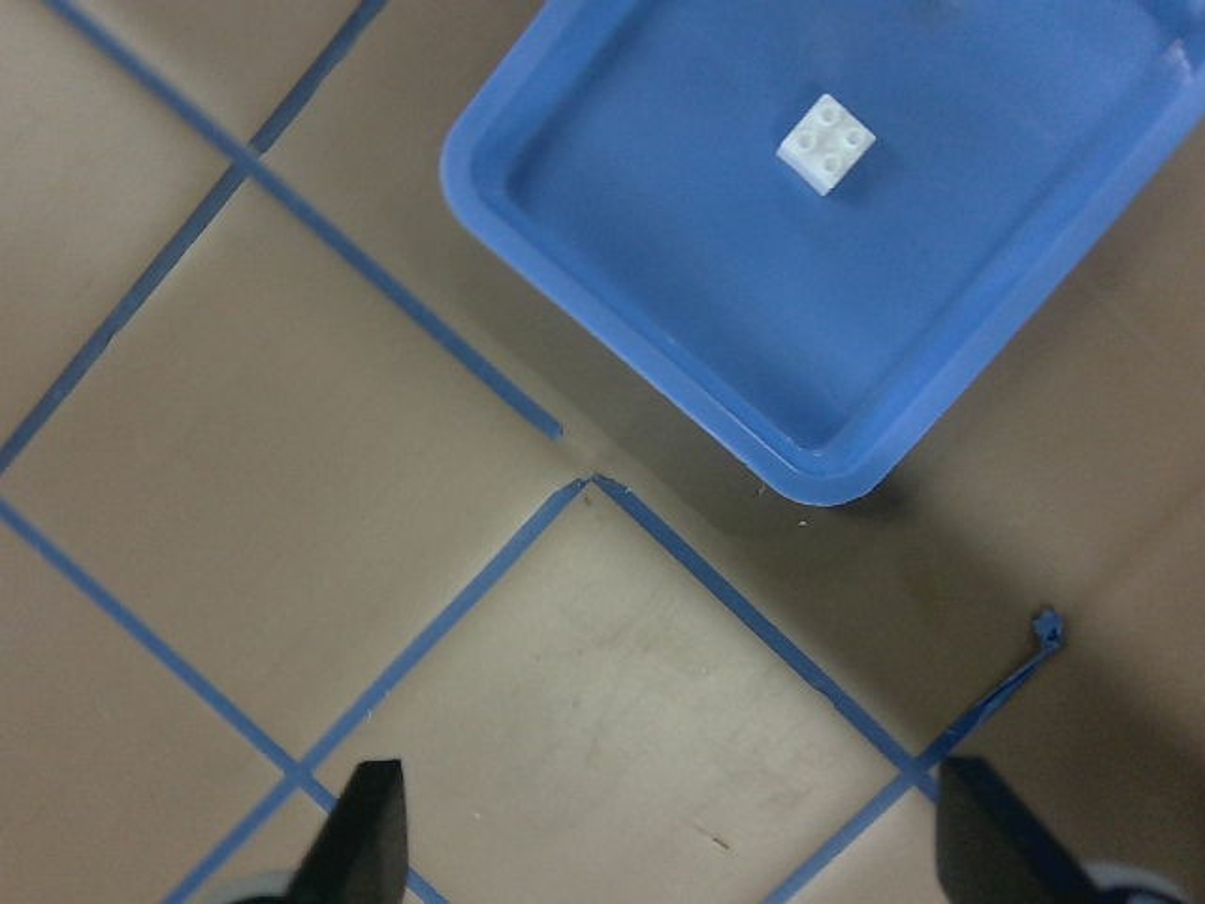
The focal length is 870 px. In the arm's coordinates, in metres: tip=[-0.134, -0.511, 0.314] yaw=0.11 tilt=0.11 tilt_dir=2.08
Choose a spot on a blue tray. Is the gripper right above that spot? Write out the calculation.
Blue tray: at (622, 319)
Where the gripper would land: (660, 560)
Offset right in the image ≈ -0.015 m
Offset up in the image ≈ 0.116 m
Image right, in the arm's axes = (cos(yaw), sin(yaw)) = (cos(0.11), sin(0.11)) = (0.994, 0.110)
Image up, in the arm's axes = (-sin(yaw), cos(yaw)) = (-0.110, 0.994)
Move = offset right · image right + offset up · image up = -0.015 · (0.994, 0.110) + 0.116 · (-0.110, 0.994) = (-0.028, 0.114) m
Target = tip + move = (-0.134, -0.511) + (-0.028, 0.114) = (-0.162, -0.397) m
Distance to move = √((-0.028)² + 0.114²) = 0.117 m
Lined up (within 0.02 m)? 0.117 ≥ 0.02, so no
